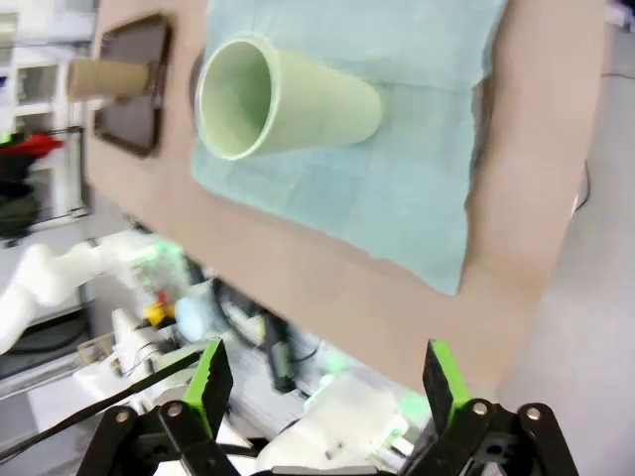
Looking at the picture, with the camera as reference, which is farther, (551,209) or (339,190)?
(339,190)

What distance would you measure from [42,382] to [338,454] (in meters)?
3.82

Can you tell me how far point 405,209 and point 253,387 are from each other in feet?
2.26

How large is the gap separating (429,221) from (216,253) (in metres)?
0.36

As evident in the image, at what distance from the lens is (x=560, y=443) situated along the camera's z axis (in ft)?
0.22

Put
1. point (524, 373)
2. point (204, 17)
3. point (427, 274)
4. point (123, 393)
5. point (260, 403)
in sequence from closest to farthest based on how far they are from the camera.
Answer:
point (427, 274)
point (204, 17)
point (123, 393)
point (260, 403)
point (524, 373)

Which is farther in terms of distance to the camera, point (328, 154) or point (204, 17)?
point (204, 17)

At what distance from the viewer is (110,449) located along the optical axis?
70 mm

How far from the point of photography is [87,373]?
115.8cm

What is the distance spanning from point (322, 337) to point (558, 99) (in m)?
0.38

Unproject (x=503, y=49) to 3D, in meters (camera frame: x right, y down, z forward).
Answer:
(0.157, -0.171, 0.251)

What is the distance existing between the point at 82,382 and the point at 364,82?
1391mm

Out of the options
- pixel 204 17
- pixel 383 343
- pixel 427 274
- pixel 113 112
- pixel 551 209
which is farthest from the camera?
pixel 113 112

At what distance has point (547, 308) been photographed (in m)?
1.04

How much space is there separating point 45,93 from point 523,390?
468.2 centimetres

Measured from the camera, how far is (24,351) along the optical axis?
12.253 ft

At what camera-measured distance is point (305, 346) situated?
0.70 meters

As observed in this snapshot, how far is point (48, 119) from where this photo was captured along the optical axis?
2.98 meters

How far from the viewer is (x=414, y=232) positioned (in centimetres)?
33.4

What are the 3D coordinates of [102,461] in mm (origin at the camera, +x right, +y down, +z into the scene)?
(-54, 53, 66)

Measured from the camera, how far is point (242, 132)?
0.922 ft

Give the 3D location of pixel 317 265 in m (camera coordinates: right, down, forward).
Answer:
(-0.006, 0.023, 0.438)
